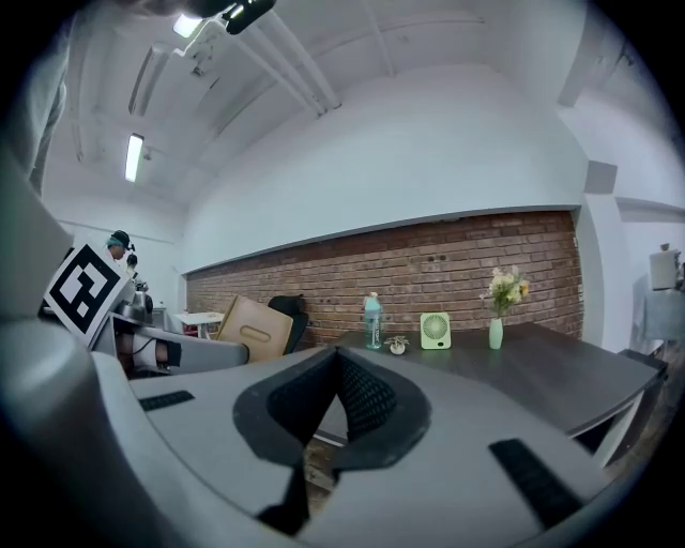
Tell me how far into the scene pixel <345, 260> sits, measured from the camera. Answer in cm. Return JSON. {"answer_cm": 115.4}
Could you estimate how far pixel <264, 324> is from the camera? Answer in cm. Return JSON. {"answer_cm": 16.3}
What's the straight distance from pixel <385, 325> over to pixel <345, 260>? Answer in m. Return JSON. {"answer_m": 0.527}
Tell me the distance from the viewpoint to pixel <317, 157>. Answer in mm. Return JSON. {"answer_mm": 1191}
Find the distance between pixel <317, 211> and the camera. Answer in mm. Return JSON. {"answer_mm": 1135}
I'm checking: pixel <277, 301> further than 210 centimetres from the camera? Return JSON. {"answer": false}
